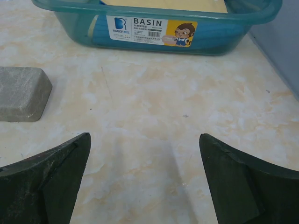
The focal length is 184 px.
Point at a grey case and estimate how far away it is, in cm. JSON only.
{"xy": [21, 93], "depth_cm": 21.5}
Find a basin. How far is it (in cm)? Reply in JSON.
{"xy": [154, 28], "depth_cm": 25.6}
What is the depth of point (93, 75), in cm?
27.9
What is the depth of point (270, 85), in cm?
28.0
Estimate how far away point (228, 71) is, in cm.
29.3
